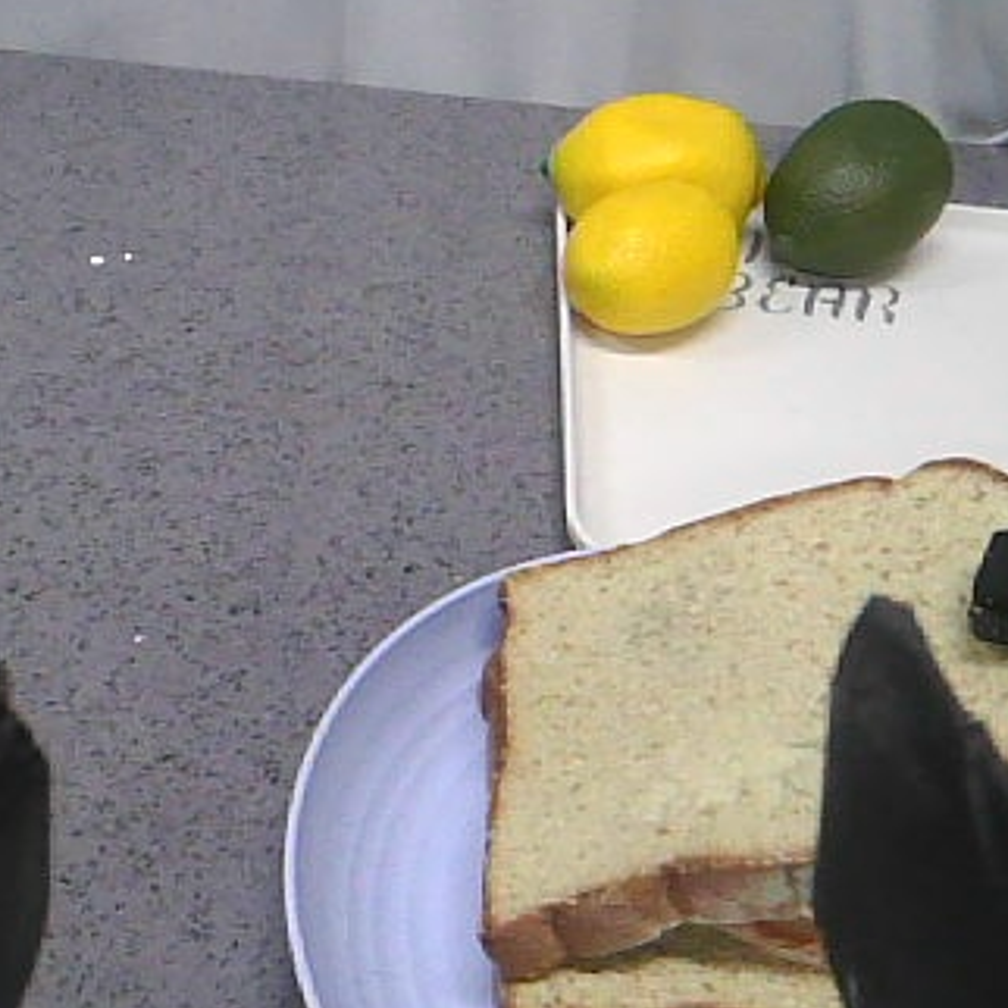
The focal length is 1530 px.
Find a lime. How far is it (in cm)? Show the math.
Location: (859, 186)
Edges: (765, 190), (950, 190)
Size in the image = 950 - 765 = 185 px
Physical size ≈ 7.2 cm
Depth = focal length · physical size / size in the image = 1530 · 7.2 / 185 = 59.5 cm
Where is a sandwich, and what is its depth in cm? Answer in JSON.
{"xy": [749, 705], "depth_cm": 35.2}
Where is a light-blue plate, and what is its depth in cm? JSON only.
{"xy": [408, 859], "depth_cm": 38.1}
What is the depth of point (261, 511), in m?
0.494
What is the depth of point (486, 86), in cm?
75.7
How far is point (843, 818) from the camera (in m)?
0.108
